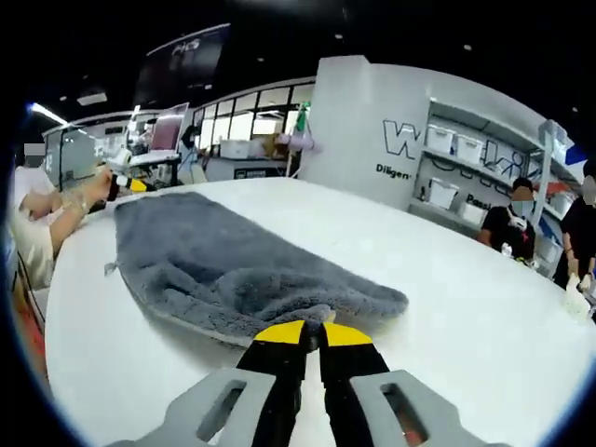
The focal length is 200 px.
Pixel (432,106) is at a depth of 58.4 in.
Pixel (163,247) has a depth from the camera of 10.4 in.
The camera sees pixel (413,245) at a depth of 19.2 in.
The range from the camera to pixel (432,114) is 67.5 in.
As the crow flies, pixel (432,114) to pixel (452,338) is 100.5 in.
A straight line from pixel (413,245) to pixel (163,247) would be 22.5 in long.
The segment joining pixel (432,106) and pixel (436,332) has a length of 90.0 in.
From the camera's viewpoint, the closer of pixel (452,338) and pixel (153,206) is pixel (452,338).
